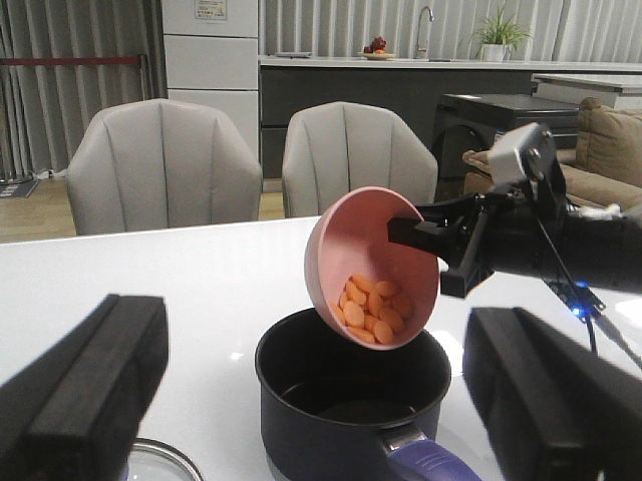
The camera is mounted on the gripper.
> Can you tell me which is farther away, the spot at (506, 118) or the spot at (180, 438)?
spot at (506, 118)
> The spot at (287, 216) and the spot at (358, 333): which one is nearer to the camera?
spot at (358, 333)
> Distance of the spot at (405, 157) from camera < 3 metres? Write 1 for yes and 0 for no.
1
> What depth does the camera see the spot at (99, 365) at (meters)?
0.08
> In the actual world, the spot at (287, 216) is how far from the spot at (180, 438) (meters)?
0.93
> Work out how far the spot at (335, 187) is from the camera's viewpoint. Use meters.
1.47
